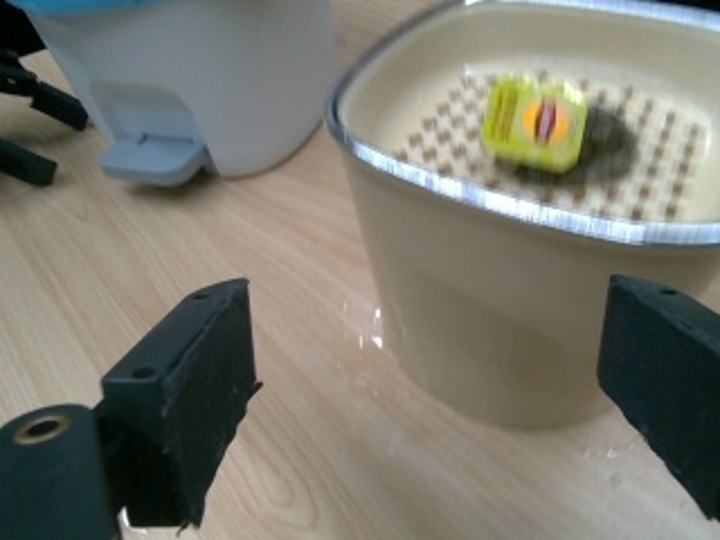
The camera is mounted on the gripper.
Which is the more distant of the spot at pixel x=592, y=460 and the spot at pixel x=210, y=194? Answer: the spot at pixel x=210, y=194
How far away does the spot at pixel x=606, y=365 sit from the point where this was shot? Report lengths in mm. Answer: 94 millimetres
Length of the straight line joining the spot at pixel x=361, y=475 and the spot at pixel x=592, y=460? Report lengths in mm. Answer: 99 millimetres
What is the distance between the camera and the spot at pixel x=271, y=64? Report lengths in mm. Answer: 309 millimetres
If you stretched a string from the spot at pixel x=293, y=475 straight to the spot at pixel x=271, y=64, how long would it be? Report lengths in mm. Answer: 240 millimetres
